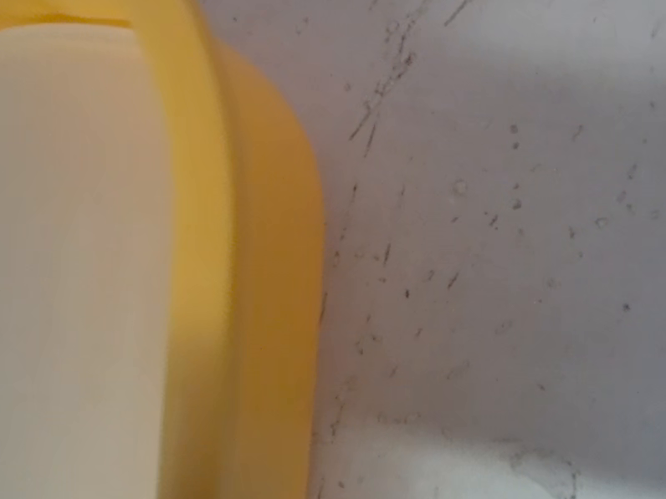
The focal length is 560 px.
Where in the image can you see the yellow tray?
[234, 150]

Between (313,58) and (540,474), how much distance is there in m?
0.110

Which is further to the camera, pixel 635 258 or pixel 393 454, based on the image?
pixel 393 454

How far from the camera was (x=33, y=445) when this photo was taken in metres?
0.137

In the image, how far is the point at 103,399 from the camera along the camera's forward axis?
0.130 m

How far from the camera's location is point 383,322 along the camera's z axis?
141mm

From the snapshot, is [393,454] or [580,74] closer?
[580,74]

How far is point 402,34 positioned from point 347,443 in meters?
0.095

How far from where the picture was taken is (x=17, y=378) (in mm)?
137

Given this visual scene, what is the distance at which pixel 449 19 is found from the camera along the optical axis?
0.434 feet

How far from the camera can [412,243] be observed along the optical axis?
0.138 m

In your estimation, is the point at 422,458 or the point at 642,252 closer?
the point at 642,252

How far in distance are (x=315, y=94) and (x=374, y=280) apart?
0.046 metres

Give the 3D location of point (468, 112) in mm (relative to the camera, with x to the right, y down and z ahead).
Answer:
(33, -31, 131)

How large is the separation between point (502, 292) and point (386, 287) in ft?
0.093

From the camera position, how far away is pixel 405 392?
5.51 inches

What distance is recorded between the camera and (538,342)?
0.127 meters

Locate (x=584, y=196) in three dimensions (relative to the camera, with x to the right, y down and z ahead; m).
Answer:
(0.059, -0.011, 0.122)
